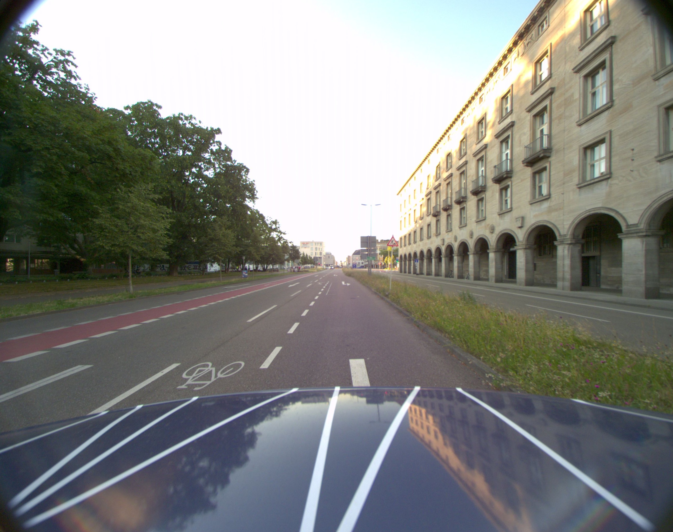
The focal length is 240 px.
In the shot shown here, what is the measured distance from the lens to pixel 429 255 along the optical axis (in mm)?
40428

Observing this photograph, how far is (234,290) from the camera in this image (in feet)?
58.3

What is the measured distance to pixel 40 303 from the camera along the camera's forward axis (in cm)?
1119

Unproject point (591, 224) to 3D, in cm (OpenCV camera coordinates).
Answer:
(1831, -318, 1708)

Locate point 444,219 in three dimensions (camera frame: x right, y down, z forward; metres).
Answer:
(15.04, -6.89, 33.31)

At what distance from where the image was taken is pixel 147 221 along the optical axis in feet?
47.0

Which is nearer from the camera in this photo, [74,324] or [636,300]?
[74,324]

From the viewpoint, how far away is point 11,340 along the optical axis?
5993 millimetres

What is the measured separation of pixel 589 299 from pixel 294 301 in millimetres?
15289

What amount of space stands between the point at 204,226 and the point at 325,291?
17.5 meters

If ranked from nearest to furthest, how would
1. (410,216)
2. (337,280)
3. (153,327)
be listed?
(153,327), (337,280), (410,216)

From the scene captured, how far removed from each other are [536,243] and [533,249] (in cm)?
459

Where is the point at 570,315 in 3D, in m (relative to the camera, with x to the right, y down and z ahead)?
(8.44, 1.69, 8.57)

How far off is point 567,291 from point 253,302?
63.2ft

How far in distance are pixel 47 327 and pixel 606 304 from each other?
73.8ft

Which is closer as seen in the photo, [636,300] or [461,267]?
[636,300]

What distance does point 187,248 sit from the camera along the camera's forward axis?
24.5 meters

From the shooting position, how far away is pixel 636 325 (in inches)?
282

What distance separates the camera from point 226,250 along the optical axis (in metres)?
23.8

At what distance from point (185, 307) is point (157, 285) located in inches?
560

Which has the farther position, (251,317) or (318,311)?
(318,311)

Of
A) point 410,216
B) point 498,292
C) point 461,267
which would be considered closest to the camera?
point 498,292

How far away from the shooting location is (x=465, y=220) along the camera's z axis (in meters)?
28.8
